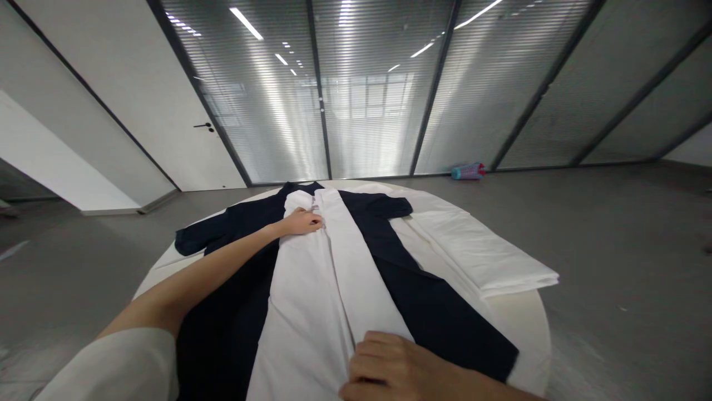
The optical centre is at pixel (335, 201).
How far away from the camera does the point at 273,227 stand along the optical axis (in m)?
0.40

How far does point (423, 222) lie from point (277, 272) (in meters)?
0.35

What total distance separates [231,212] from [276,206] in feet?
0.46

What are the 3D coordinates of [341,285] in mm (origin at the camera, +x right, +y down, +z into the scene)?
(11, 194, 305)

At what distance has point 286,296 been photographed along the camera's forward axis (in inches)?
11.46

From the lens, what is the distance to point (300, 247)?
1.280ft

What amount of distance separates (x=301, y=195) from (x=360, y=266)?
13.35 inches

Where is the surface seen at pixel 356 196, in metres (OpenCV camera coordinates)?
(0.071, -0.021, 0.604)

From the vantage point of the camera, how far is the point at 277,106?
10.430 feet

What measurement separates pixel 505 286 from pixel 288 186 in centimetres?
66.4

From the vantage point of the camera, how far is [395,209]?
517 millimetres

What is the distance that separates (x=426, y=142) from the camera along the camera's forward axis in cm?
215.1

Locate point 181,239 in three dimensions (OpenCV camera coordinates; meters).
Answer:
(-0.423, 0.139, 0.483)

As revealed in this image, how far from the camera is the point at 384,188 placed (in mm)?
640

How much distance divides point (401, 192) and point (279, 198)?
0.43 m

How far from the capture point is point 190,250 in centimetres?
43.8

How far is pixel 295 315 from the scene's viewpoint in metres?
0.26
